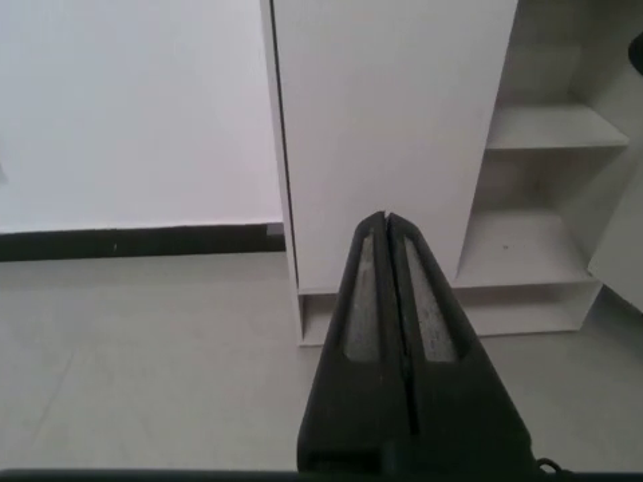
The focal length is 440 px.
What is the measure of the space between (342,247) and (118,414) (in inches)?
14.38

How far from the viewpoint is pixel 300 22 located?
0.366 meters

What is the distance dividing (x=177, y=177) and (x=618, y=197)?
628 millimetres

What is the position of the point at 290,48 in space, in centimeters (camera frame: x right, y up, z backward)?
(-2.7, 16.5, -37.8)

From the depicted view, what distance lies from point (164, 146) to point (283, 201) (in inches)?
11.78

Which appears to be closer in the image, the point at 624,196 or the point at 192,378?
the point at 624,196

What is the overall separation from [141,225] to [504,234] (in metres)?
0.588

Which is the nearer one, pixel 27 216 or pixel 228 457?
pixel 228 457

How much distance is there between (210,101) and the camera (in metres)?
0.639

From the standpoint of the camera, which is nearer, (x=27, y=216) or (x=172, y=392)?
(x=172, y=392)

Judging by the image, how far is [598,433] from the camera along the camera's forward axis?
0.531 meters

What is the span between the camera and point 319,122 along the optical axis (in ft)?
1.384

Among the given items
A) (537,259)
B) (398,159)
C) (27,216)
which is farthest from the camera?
(27,216)

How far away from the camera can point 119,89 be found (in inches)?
24.68

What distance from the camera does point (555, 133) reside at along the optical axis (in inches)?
20.01

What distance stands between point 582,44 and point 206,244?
0.655 metres

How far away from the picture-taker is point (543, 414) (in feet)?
1.822

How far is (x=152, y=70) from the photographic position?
61.4cm

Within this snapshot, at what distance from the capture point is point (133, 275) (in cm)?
75.7

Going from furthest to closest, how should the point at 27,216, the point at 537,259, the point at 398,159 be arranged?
the point at 27,216
the point at 537,259
the point at 398,159

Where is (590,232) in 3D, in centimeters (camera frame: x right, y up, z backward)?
(36.7, 1.2, -57.0)

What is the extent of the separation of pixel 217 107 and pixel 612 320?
27.60 inches

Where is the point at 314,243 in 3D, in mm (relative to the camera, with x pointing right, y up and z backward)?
(-9, -2, -514)
